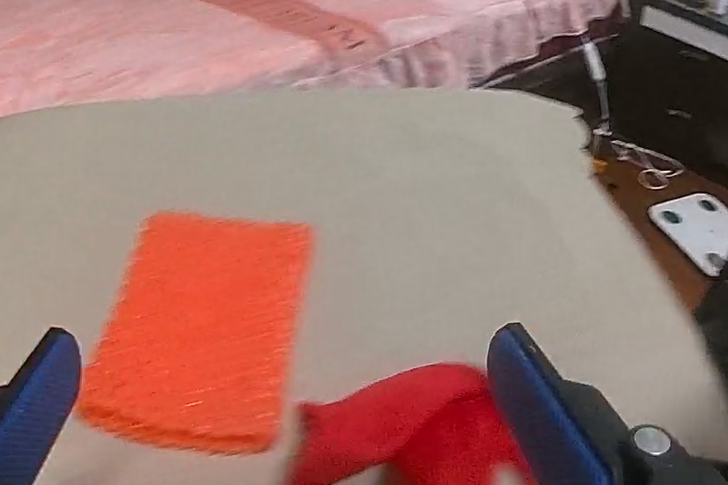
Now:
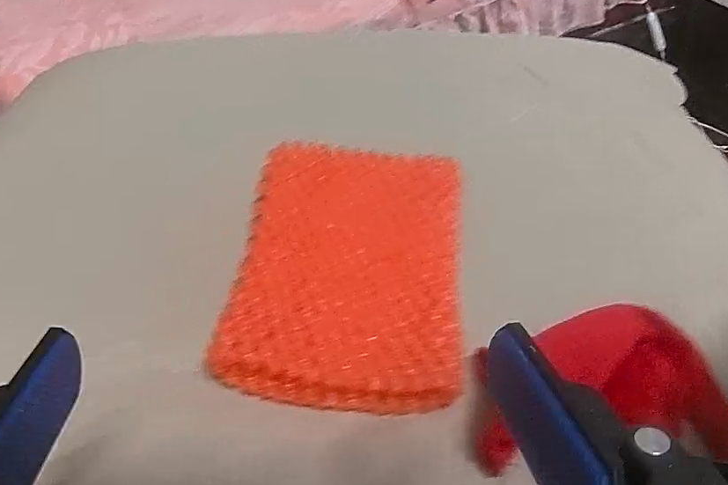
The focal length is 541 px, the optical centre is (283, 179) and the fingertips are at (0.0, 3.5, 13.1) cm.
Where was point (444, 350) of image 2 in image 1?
[266, 401]
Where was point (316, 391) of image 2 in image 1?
[155, 432]
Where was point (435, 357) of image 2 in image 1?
[258, 407]
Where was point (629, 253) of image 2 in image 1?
[478, 309]
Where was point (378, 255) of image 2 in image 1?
[224, 315]
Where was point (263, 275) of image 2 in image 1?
[125, 332]
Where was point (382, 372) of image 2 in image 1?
[211, 419]
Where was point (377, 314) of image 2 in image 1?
[215, 368]
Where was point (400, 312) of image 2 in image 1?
[235, 366]
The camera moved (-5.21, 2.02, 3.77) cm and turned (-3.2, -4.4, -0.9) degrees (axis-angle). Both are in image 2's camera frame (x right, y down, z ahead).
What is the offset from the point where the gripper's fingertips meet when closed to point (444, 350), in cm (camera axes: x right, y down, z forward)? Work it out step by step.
Match in image 1: (266, 401)
Lens distortion: too large to triangulate
Depth by eye ≈ 19.2 cm
Right of the camera ≈ 6.1 cm
Down from the camera ≈ 6.5 cm
From the fingertips = (right, down, depth) − fingertips = (6.1, 6.5, 19.2) − (0.0, 3.5, 13.1) = (6.1, 3.0, 6.1) cm
Is that point where the fingertips would close? no
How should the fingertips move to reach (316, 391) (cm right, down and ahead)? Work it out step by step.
Match in image 1: (155, 432)
Lens distortion: too large to triangulate
Depth by eye ≈ 18.5 cm
Right of the camera ≈ 1.2 cm
Down from the camera ≈ 7.7 cm
From the fingertips = (right, down, depth) − fingertips = (1.2, 7.7, 18.5) − (0.0, 3.5, 13.1) = (1.2, 4.2, 5.4) cm
Is that point where the fingertips would close? no
